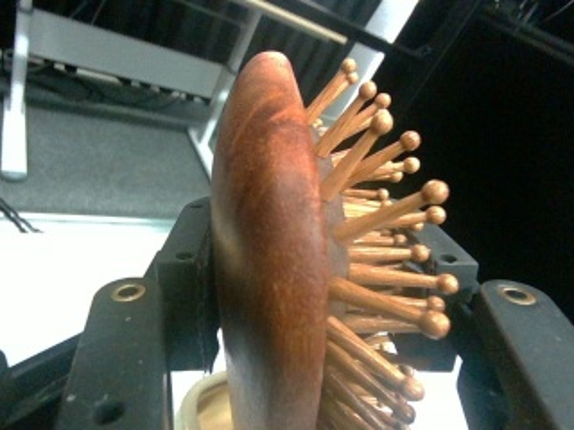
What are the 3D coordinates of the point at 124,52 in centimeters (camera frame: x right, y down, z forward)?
(-59.6, -59.6, 138.6)

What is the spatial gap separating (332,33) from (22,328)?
1.03 meters

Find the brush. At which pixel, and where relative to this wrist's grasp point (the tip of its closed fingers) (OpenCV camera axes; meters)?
(268, 269), offset (-0.005, 0.002, -0.048)

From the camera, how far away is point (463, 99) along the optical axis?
1.20 metres

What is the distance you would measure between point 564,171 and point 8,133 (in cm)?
162.0

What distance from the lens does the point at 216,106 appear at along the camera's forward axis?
1.60m

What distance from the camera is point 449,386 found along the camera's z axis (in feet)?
1.28

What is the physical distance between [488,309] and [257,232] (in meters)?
0.04

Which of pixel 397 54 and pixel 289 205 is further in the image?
pixel 397 54

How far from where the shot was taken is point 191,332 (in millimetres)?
83

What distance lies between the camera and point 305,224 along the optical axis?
0.216 ft

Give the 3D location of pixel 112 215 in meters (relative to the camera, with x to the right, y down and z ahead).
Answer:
(-0.551, 0.003, 1.190)

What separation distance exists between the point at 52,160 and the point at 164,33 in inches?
25.38

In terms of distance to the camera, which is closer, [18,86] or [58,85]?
[18,86]

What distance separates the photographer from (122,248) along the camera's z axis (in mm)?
347

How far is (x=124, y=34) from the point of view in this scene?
143.1 centimetres

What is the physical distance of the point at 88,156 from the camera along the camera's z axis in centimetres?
135.0

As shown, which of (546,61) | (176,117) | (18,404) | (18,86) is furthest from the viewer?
(176,117)
